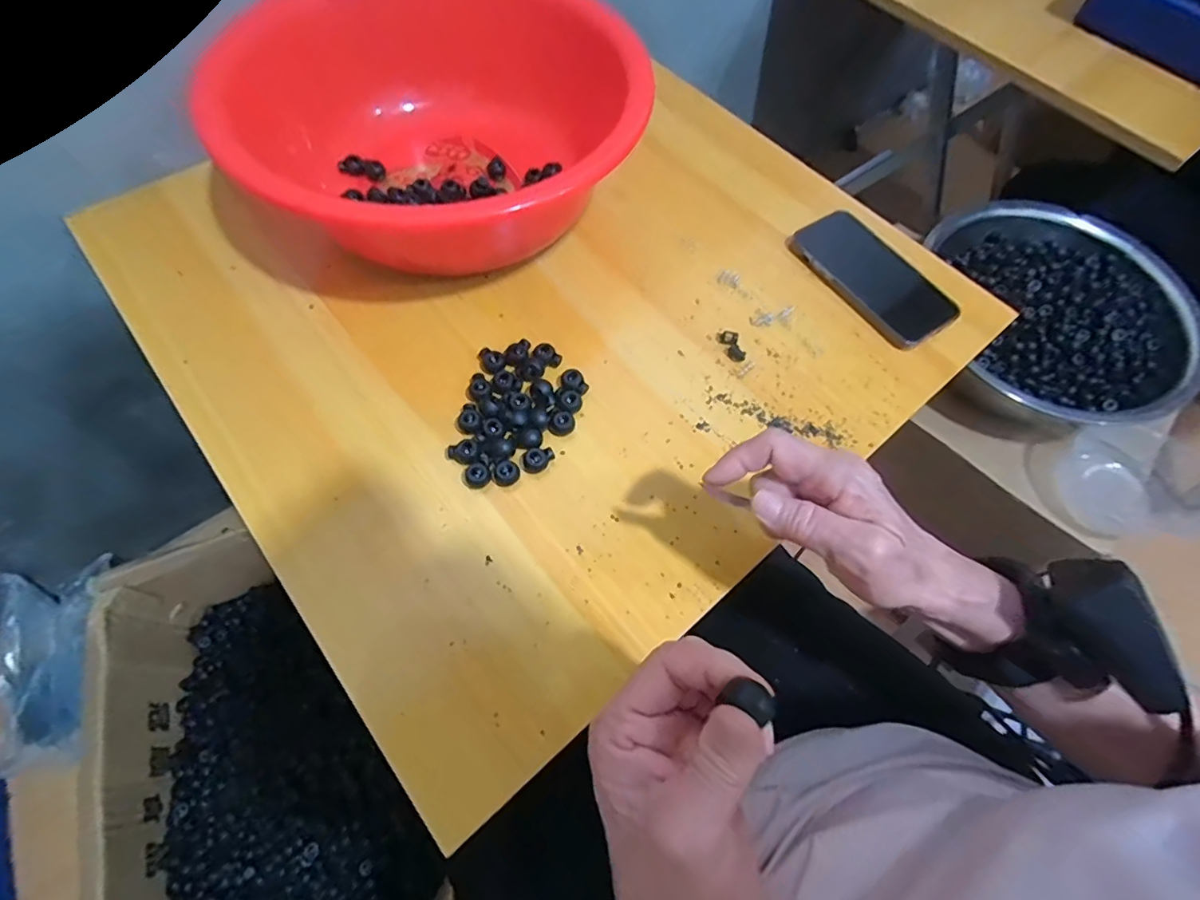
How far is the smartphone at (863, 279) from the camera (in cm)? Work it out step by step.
Edge pixels: (809, 223), (934, 333)
Physical size across the view ≈ 15.0 cm
Size in pixels = sqrt((934 - 809)^2 + (333 - 223)^2) = 167 px
Focal length ≈ 530 px
Distance from the camera = focal length * physical size / size in pixels = 530 * 15.0 / 167 = 47.6 cm
